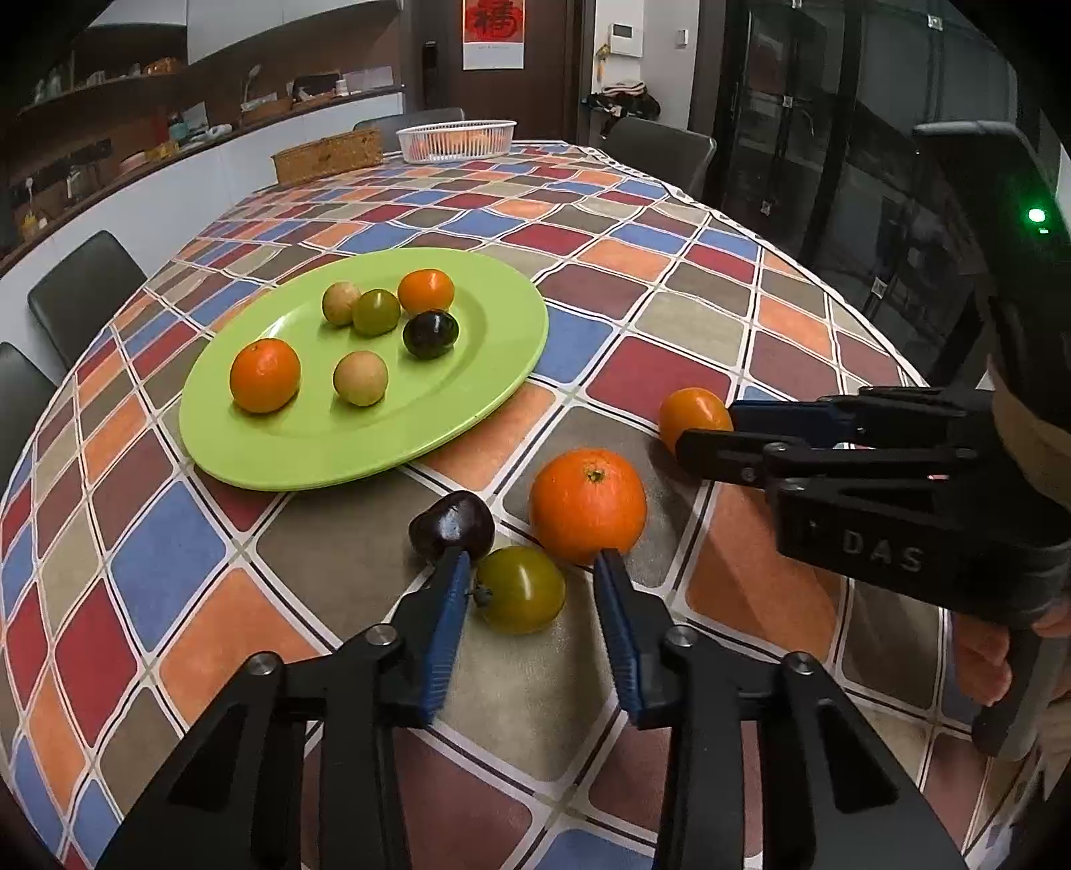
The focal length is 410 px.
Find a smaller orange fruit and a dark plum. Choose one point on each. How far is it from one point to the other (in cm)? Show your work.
Smaller orange fruit: at (693, 415), depth ≈ 15.8 cm
Dark plum: at (450, 524), depth ≈ 13.0 cm
Offset in the image plane ≈ 10.0 cm
Depth offset = 15.8 - 13.0 = 2.8 cm
Straight-line distance = √(offset in the image plane² + depth offset²) = √(10.0² + 2.8²) = 10.4 cm
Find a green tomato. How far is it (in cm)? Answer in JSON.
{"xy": [519, 587], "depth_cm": 11.5}
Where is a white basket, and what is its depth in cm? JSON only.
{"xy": [457, 139], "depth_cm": 64.1}
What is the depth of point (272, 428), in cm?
17.3
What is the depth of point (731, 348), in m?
0.237
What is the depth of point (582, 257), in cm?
31.3
